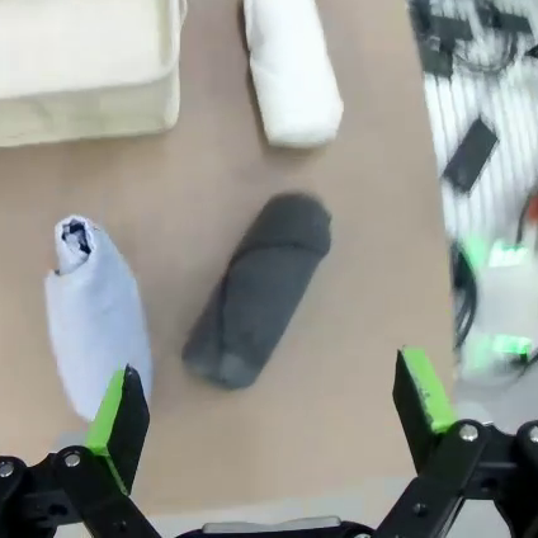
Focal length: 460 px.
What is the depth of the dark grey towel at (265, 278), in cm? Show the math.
Physical span ≈ 20.1 cm
Edges: (210, 380), (311, 196)
Span in pixels = √((311 − 210)² + (380 − 196)²) = 210 px
Distance from the camera = focal length × physical span / span in pixels = 460 × 20.1 / 210 = 44.0 cm
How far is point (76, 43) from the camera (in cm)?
48.7
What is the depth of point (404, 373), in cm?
12.4
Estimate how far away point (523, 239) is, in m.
0.655
